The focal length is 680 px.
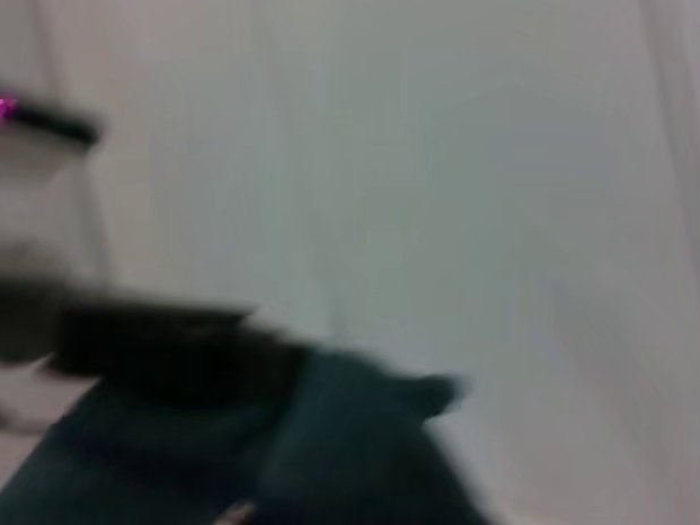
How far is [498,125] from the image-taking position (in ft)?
1.453

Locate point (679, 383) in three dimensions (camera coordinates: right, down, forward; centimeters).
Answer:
(18.6, 6.9, 38.7)

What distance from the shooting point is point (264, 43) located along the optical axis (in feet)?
2.014

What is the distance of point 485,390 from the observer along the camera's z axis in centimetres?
50.1

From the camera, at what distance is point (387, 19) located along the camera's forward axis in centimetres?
49.6

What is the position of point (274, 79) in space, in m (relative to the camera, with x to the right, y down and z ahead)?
(-0.067, -0.164, 0.614)

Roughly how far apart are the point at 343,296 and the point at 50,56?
1.931ft

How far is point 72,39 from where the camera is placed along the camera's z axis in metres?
0.865

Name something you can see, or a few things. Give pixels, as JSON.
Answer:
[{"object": "bag", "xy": [331, 453]}]

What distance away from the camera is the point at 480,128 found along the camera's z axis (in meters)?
0.455

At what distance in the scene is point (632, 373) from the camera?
0.408m

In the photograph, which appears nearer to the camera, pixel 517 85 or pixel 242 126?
pixel 517 85

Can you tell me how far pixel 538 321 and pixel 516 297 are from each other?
21mm

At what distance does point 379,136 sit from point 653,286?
23.4 centimetres

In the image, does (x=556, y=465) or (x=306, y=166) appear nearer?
(x=556, y=465)

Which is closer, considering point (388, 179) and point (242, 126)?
point (388, 179)

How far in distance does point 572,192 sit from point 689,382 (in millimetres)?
127

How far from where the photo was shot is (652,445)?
409 millimetres
